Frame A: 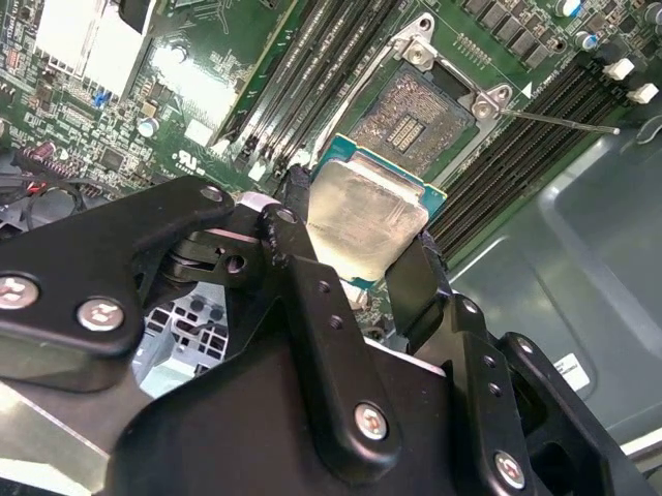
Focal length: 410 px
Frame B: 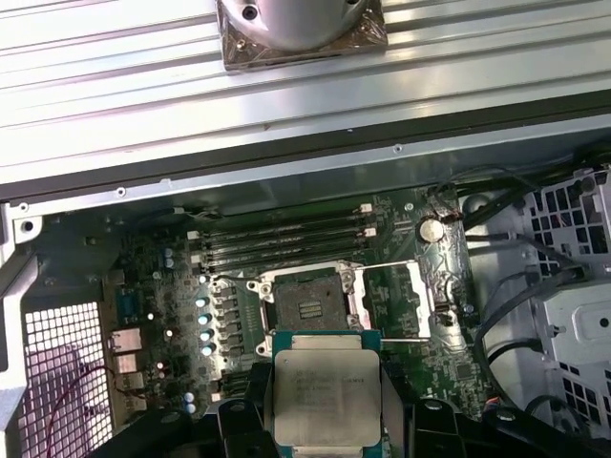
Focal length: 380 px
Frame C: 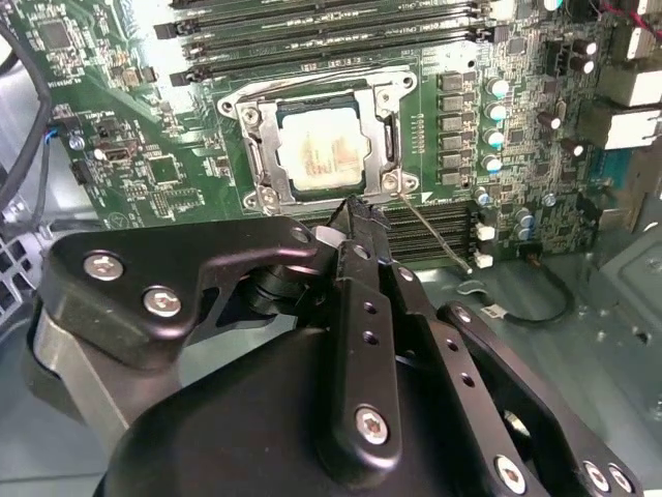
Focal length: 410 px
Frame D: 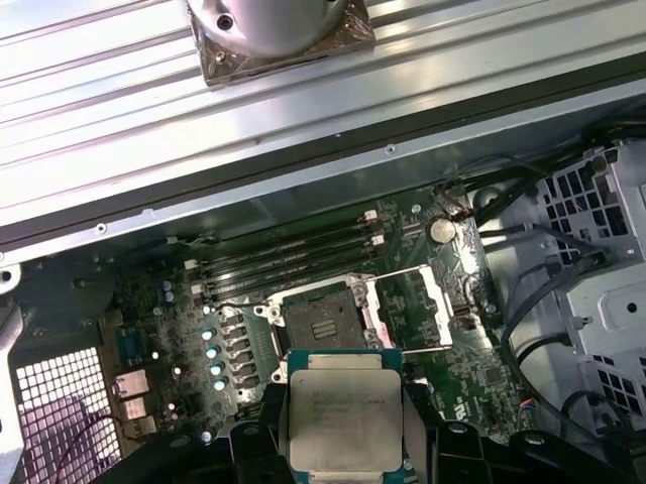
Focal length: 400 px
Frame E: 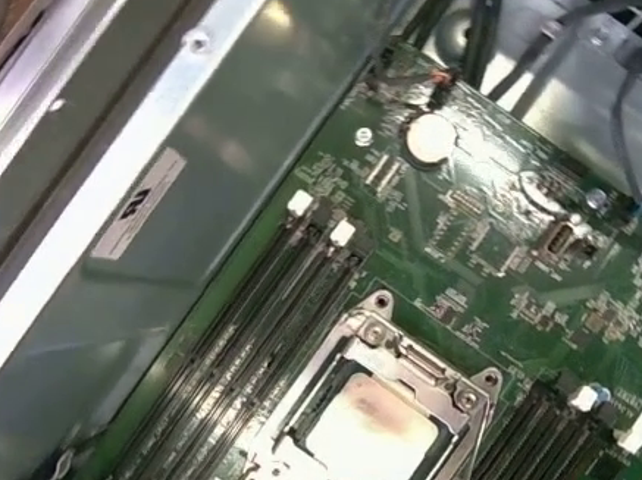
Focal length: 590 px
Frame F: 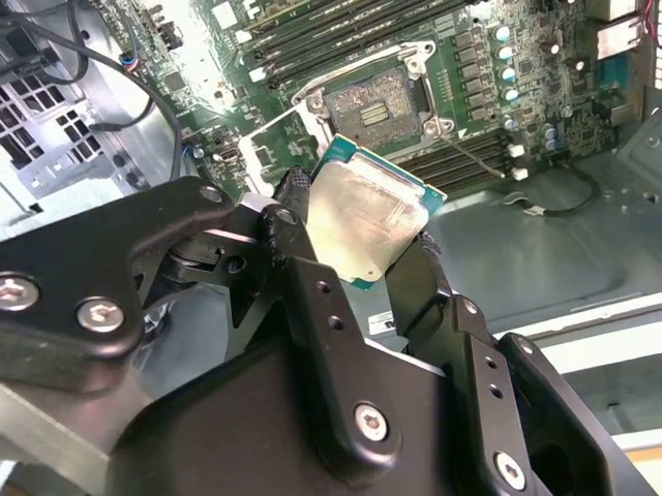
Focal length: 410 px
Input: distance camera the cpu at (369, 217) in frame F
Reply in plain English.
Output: 14.2 cm from the camera.
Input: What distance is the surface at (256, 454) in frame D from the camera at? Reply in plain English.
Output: Around 9.9 cm.
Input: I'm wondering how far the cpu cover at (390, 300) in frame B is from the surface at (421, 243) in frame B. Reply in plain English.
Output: They're about 5.6 cm apart.
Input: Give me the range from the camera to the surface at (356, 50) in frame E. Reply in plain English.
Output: The camera is 23.2 cm from the surface at (356, 50) in frame E.
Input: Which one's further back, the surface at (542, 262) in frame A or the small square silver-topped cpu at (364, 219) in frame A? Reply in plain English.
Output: the surface at (542, 262) in frame A
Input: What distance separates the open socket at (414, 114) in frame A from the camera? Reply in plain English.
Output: Its depth is about 22.0 cm.
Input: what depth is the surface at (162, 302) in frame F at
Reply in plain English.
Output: Approximately 9.4 cm.
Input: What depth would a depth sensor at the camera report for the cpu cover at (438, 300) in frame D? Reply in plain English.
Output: It's roughly 27.9 cm from the lens.
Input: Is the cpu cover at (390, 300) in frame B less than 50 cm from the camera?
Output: Yes
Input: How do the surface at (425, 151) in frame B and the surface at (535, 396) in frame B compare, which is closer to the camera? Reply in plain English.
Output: The surface at (425, 151) in frame B.
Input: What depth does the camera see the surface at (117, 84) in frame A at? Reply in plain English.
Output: 21.1 cm or so.
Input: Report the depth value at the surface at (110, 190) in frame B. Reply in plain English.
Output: It's roughly 18.7 cm from the lens.
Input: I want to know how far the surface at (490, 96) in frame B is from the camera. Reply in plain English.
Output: Somewhere near 35.2 cm.
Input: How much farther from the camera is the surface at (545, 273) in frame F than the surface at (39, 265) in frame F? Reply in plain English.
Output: Roughly 18.4 cm farther from the camera.
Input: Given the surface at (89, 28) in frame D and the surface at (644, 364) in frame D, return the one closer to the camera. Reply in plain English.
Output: It looks like the surface at (644, 364) in frame D is nearer.
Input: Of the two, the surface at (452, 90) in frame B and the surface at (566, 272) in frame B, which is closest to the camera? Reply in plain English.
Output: It looks like the surface at (566, 272) in frame B is nearer.
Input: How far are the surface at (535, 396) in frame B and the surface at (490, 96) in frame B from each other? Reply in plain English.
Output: It's about 27.4 cm.
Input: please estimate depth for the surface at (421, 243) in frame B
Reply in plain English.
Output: 32.9 cm or so.
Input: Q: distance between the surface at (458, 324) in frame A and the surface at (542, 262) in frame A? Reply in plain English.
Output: ~14.3 cm
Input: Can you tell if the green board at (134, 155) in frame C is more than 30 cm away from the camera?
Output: No
